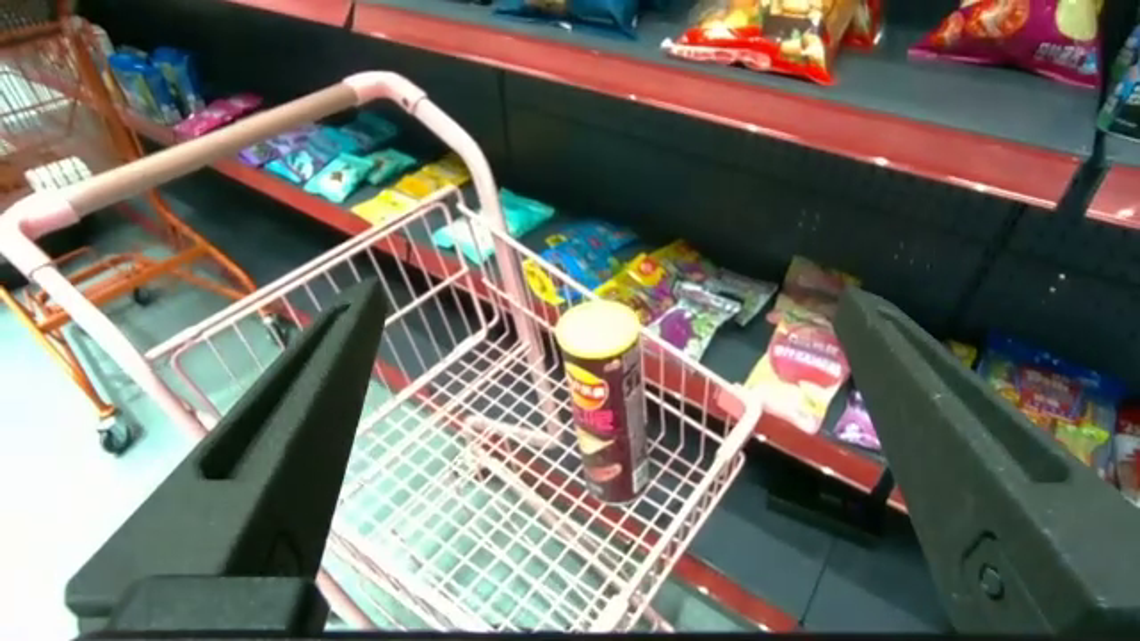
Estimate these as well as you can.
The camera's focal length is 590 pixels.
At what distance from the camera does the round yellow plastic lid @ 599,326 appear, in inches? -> Estimated at 19.0 inches.
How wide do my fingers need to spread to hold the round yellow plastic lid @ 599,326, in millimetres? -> About 67 millimetres, judging by the image.
